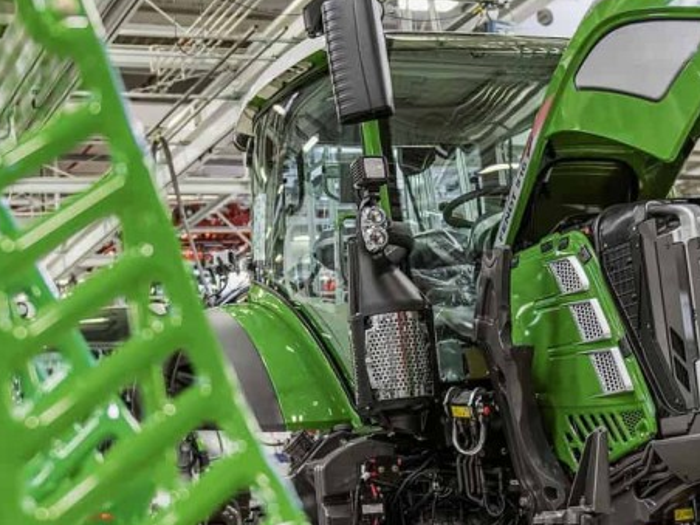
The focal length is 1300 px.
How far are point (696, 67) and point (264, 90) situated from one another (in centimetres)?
251

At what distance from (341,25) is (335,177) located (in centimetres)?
178

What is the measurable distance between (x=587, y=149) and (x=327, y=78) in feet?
5.03

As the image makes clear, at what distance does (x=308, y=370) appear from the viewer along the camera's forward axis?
6259 mm

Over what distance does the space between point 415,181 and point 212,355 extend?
481 centimetres

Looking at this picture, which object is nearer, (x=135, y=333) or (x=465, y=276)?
(x=135, y=333)

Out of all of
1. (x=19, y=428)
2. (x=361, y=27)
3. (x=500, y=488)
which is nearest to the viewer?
(x=19, y=428)

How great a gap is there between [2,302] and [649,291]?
143 inches

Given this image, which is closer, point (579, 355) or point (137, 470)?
point (137, 470)

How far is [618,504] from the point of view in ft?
15.8

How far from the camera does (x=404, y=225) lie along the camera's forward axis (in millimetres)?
5523

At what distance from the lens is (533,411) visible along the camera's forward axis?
523cm

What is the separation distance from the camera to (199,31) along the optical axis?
10517mm

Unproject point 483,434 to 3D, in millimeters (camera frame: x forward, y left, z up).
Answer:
(5450, -567, -728)

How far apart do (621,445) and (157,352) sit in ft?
11.8

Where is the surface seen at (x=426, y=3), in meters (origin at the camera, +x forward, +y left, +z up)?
(8.19, -0.48, 1.61)

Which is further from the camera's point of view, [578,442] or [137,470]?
[578,442]

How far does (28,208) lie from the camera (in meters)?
13.7

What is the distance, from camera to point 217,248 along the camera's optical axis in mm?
18300

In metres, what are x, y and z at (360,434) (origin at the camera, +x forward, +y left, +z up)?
(6.03, -0.05, -0.80)

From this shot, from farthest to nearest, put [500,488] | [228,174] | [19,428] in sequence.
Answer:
[228,174] → [500,488] → [19,428]

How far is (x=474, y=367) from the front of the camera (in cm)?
577

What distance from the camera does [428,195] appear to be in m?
6.36
